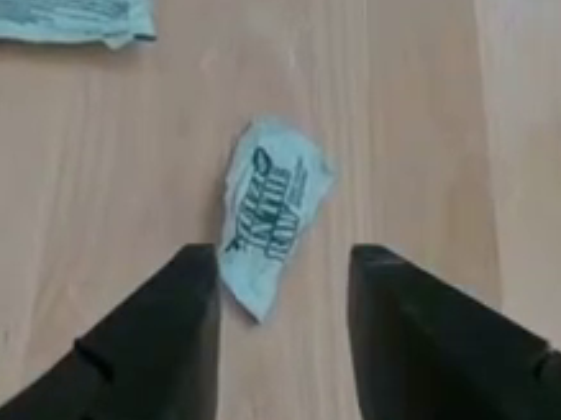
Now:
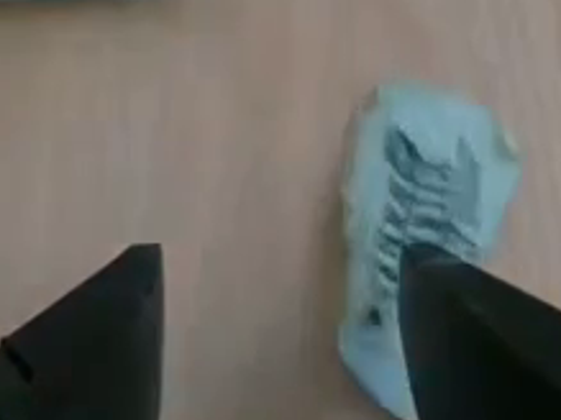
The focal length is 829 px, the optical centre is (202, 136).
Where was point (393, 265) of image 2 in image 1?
[248, 222]
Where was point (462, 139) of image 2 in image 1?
[300, 157]
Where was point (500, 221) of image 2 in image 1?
[316, 207]
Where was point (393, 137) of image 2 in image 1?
[257, 150]
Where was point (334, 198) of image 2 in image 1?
[220, 182]
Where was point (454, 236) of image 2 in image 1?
[285, 211]
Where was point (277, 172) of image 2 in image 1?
[188, 164]
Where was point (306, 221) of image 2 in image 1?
[202, 194]
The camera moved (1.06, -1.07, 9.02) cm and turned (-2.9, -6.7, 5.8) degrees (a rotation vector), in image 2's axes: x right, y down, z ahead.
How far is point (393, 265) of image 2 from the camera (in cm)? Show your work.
Same point in image 1: (248, 222)
Lens distortion: small
With the camera's turn undone = (248, 222) rotated by (2.9, 6.7, -5.8) degrees = (352, 171)
Shift in y = 171 − 265 = -94 px
Pixels from centre = 171 − 136 = 35 px
Depth = (focal length × move down − pixels from centre × move ahead) / shift = (829 × (-1.07) − 35 × 9.02) / (-94) = (-887.03 − 315.7) / (-94) = -1202.73 / (-94) = 12.8 cm
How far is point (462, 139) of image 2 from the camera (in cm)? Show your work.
Same point in image 1: (300, 157)
Lens distortion: small
With the camera's turn undone = (300, 157) rotated by (2.9, 6.7, -5.8) degrees = (400, 100)
Shift in x = 400 − 462 = -62 px
Pixels from centre = 400 − 202 = 198 px
Depth = (focal length × move right − pixels from centre × move ahead) / shift = (829 × 1.06 − 198 × 9.02) / (-62) = (878.74 − 1785.96) / (-62) = -907.22 / (-62) = 14.6 cm
